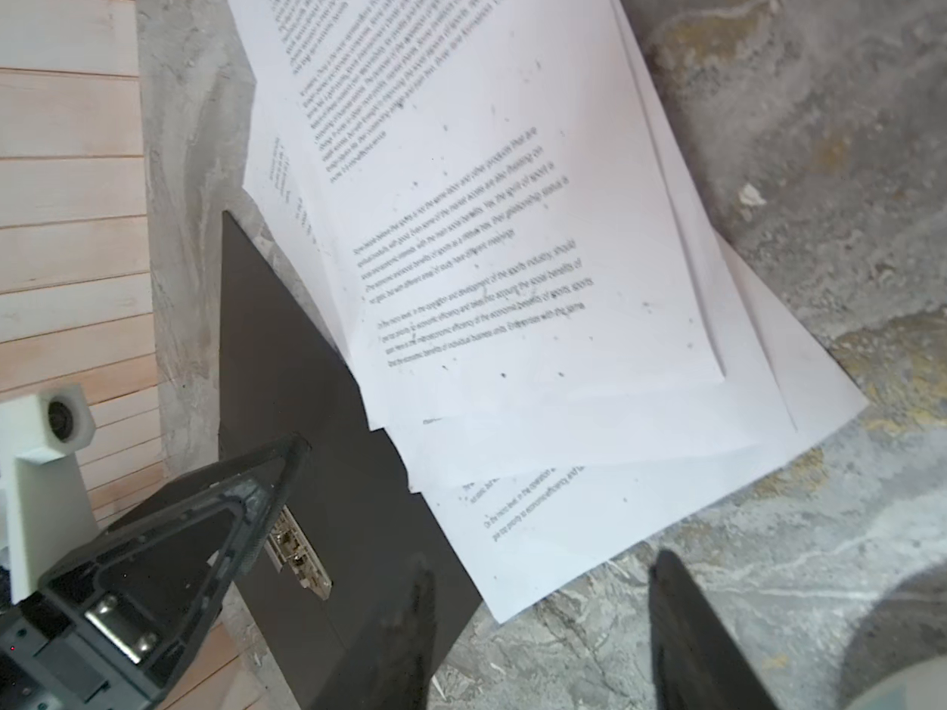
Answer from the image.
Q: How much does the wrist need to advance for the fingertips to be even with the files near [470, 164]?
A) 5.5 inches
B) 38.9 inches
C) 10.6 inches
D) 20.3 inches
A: A
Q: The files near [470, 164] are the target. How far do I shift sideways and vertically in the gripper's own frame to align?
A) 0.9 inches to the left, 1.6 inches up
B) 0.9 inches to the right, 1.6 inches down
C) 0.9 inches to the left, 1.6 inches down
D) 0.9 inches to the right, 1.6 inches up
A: A
